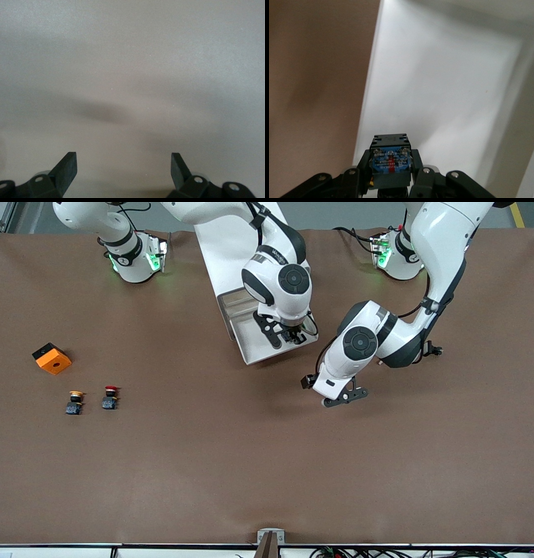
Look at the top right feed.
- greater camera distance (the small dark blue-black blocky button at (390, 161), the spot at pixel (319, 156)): spot at pixel (319, 156)
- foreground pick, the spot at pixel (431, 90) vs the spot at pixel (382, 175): spot at pixel (382, 175)
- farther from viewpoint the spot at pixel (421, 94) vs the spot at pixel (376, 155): spot at pixel (421, 94)
